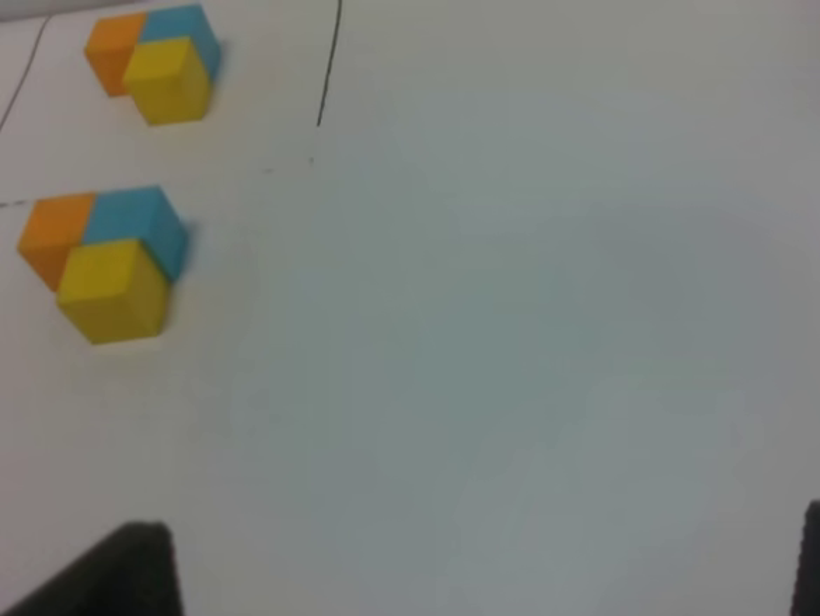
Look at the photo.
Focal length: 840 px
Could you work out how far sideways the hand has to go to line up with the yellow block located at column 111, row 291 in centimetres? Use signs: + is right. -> -17.5
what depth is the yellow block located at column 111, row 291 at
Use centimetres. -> 43.6
